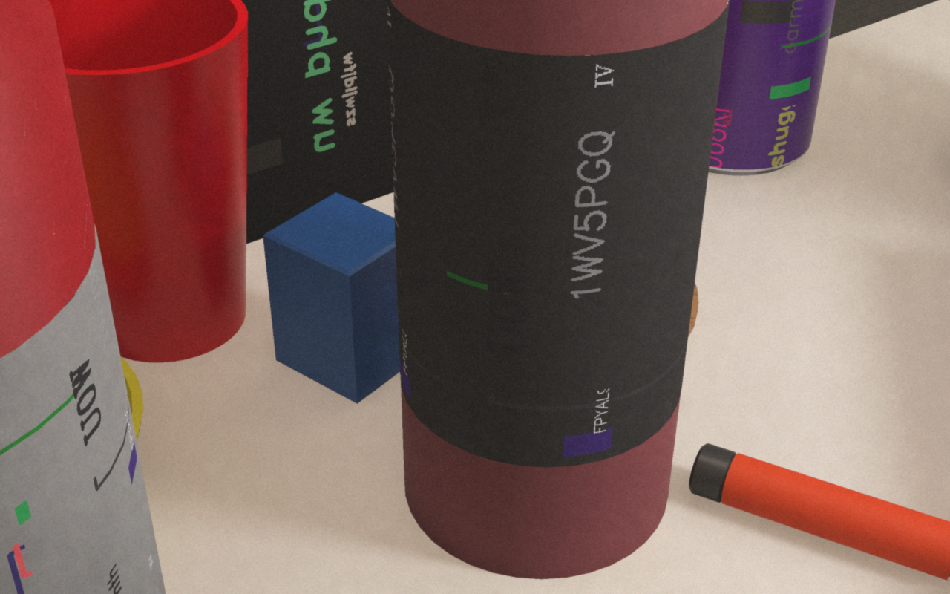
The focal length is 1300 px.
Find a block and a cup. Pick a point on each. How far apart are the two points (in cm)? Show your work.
Block: at (335, 295), depth ≈ 38.4 cm
Cup: at (164, 164), depth ≈ 37.3 cm
Difference in the image plane ≈ 6.1 cm
Depth difference = 38.4 - 37.3 = 1.1 cm
Total distance = sqrt(difference in the image plane^2 + depth difference^2) = sqrt(6.1^2 + 1.1^2) = 6.2 cm
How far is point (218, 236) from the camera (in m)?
0.401
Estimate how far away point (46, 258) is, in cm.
18.1
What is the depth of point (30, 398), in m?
0.185
